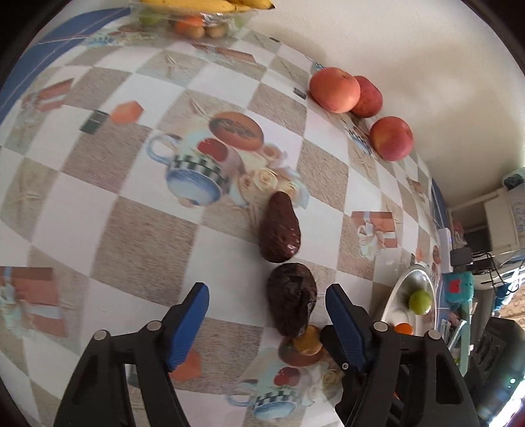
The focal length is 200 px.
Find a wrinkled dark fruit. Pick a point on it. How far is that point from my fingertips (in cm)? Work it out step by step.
Where the fingertips would meet: at (265, 283), depth ≈ 13.1 cm
Wrinkled dark fruit: at (290, 285), depth ≈ 12.3 cm
Ahead = object depth - fingertip depth = 12.3 - 13.1 = -0.8 cm
Right of the fingertips ≈ 1.6 cm
Down from the fingertips ≈ -0.1 cm
Straight-line distance = sqrt(ahead^2 + right^2 + down^2) = sqrt((-0.8)^2 + 1.6^2 + (-0.1)^2) = 1.8 cm
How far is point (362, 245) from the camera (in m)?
0.21
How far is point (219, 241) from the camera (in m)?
0.14
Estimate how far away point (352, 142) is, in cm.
24.2
